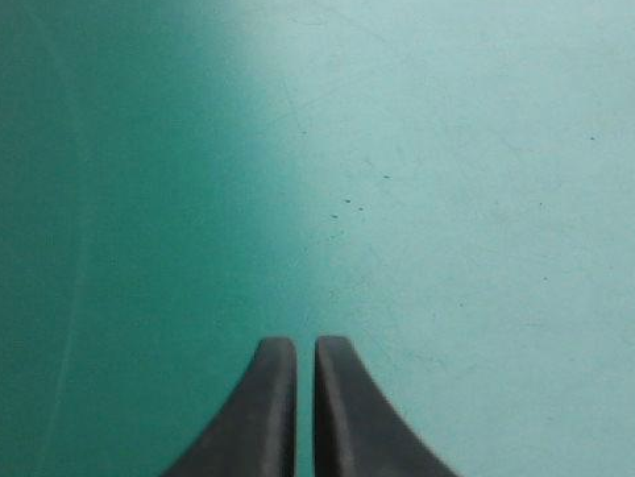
quick q: the point at (397,312) under 30 cm from the cam? Return JSON. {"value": false}
quick q: the point at (391,141) under 80 cm from the cam? Return JSON. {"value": true}
quick q: the point at (569,0) under 90 cm from the cam? Return JSON. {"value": true}
quick q: the point at (257,264) under 20 cm from the cam? Return JSON. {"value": false}
